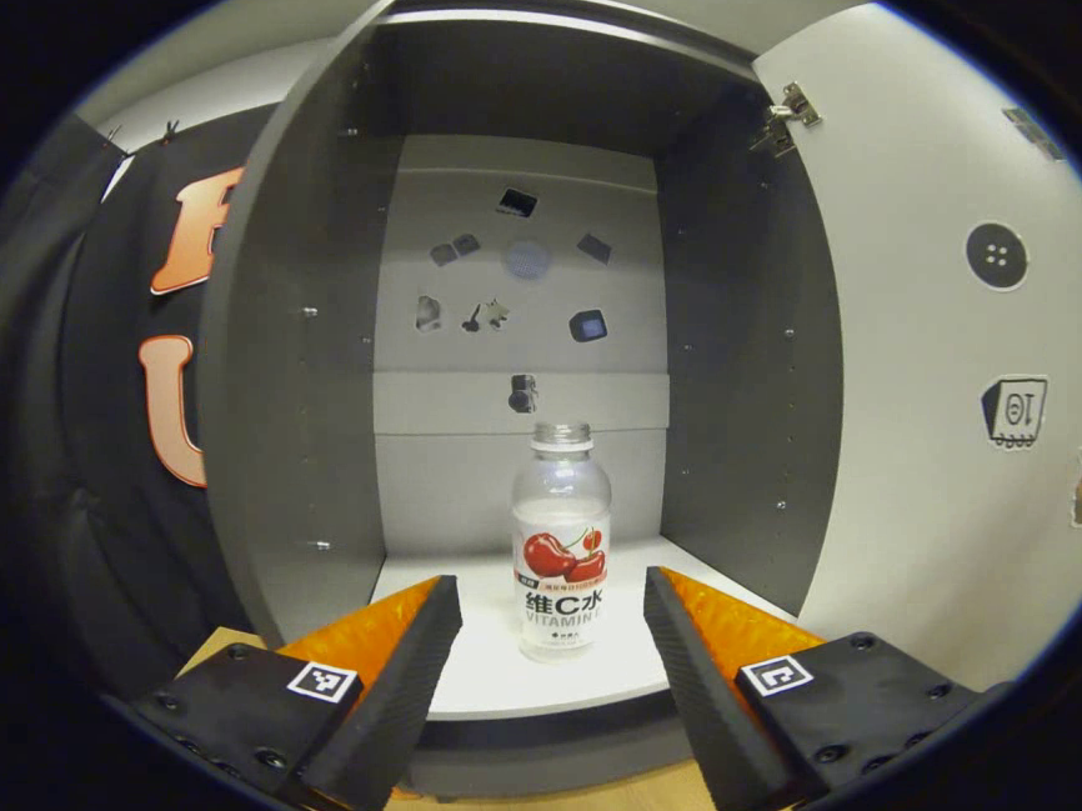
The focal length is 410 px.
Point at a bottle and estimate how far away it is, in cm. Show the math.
Location: (561, 501)
Edge pixels: (512, 542), (609, 542)
Size in pixels = 609 − 512 = 97 px
Actual size ≈ 5.7 cm
Distance from the camera = focal length × actual size / size in pixels = 410 × 5.7 / 97 = 24.1 cm
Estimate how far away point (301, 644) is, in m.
0.079
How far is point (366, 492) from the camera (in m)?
0.361
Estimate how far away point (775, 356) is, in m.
0.304
